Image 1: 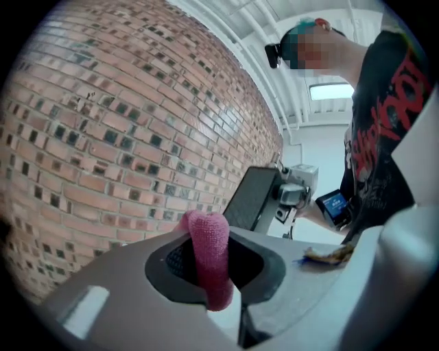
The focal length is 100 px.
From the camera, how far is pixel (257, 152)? 104 cm.
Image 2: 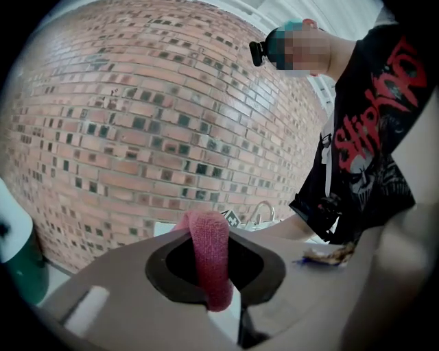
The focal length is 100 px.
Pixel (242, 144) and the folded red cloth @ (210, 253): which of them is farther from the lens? Pixel (242, 144).
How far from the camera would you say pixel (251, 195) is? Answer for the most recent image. 62 cm.
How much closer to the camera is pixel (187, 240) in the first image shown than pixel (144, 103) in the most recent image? 24 cm.
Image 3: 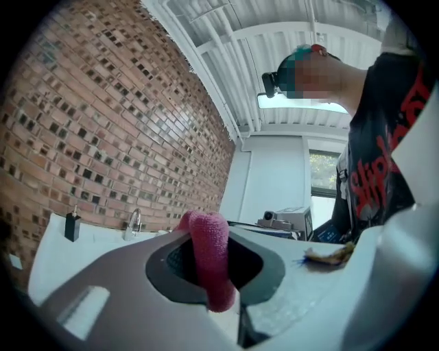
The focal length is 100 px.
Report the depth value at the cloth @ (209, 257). 7 cm.
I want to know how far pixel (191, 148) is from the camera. 105 cm.
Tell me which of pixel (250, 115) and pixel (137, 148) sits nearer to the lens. Pixel (137, 148).
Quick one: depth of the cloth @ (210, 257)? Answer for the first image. 7 cm.
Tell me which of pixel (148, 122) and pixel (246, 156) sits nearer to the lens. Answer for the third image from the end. Pixel (148, 122).
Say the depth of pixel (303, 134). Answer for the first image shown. 160 cm.
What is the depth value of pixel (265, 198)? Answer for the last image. 153 cm.
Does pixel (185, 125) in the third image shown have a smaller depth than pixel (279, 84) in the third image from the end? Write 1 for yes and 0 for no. 1
